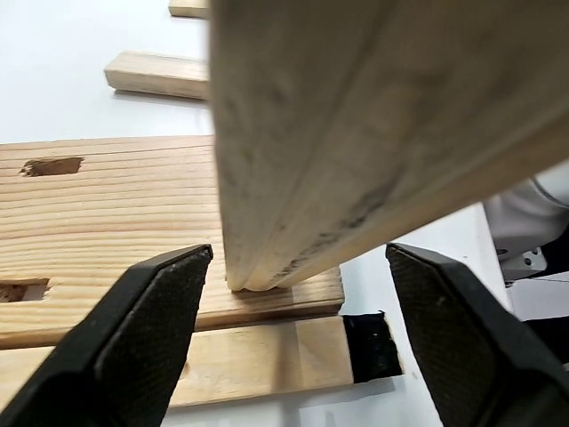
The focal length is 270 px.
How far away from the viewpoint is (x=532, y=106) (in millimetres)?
37

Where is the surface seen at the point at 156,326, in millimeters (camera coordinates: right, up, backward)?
(-33, -23, -65)

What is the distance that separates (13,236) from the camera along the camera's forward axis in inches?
5.83

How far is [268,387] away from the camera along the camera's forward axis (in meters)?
0.130

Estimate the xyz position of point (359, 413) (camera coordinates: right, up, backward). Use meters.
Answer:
(0.035, -0.095, -0.141)

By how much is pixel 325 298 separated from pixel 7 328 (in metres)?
0.156

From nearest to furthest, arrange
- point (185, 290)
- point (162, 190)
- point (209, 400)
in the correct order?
point (185, 290)
point (209, 400)
point (162, 190)

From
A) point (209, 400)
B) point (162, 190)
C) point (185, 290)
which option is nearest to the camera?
point (185, 290)

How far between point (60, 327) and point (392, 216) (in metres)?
0.159

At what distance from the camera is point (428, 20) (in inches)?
1.34

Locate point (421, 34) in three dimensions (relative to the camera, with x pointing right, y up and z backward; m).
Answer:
(0.016, 0.025, -0.035)

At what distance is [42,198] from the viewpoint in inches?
6.25

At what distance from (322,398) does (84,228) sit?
161 millimetres

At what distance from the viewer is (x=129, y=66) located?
217 mm

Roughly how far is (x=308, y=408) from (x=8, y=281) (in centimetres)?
17.0

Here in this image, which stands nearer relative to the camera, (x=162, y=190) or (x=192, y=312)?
(x=192, y=312)

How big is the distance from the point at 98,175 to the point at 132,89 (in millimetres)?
103

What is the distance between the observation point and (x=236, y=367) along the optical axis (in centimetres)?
13.2

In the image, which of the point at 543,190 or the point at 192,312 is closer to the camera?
the point at 192,312

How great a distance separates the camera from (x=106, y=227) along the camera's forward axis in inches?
6.04

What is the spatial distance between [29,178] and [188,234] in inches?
4.24

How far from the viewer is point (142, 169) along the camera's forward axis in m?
0.173

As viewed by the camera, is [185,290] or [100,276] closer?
[185,290]
